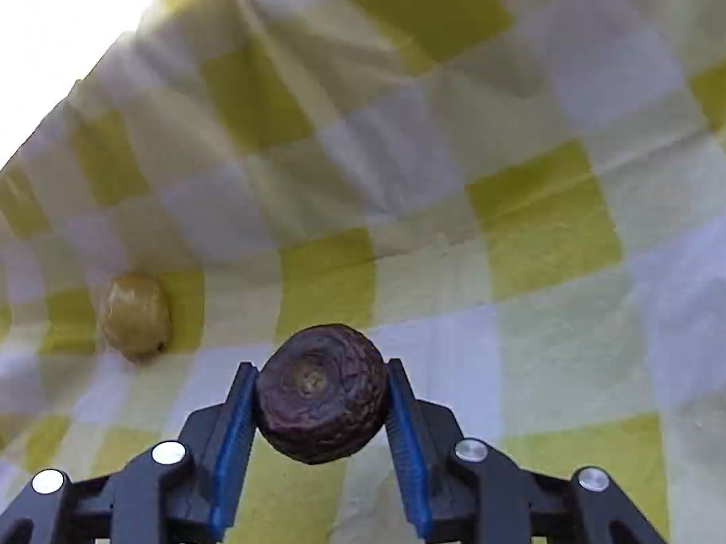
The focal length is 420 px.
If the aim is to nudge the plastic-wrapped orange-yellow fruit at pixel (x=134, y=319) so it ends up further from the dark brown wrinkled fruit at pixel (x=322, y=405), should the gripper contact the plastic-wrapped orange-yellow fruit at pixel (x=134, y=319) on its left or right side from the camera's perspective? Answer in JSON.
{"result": "right"}
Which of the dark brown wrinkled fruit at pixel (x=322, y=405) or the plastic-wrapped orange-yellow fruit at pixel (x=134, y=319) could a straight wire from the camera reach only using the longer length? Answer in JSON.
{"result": "the plastic-wrapped orange-yellow fruit"}
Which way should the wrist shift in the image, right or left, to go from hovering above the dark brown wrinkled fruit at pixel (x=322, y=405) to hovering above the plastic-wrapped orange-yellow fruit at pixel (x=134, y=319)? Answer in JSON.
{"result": "left"}
